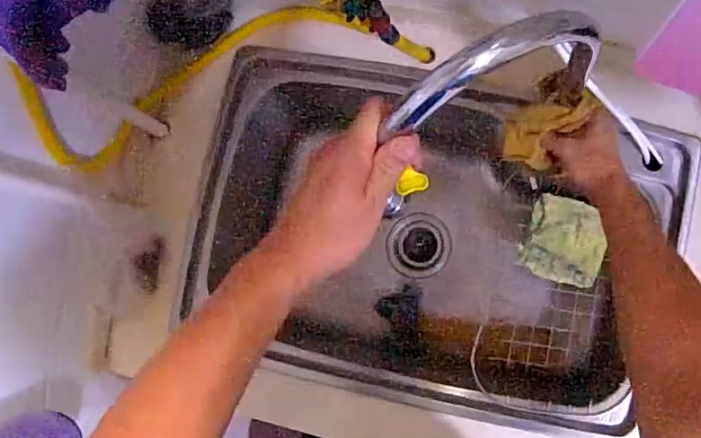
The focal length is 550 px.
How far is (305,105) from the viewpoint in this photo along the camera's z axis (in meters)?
0.829

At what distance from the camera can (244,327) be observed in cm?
36.2

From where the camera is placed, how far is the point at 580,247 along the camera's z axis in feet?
2.466

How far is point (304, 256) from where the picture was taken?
0.378 m

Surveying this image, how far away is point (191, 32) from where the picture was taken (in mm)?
782

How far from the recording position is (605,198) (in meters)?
0.525

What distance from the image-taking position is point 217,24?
2.552ft

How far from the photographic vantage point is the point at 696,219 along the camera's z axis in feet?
2.112

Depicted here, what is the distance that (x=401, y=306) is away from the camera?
2.973 feet
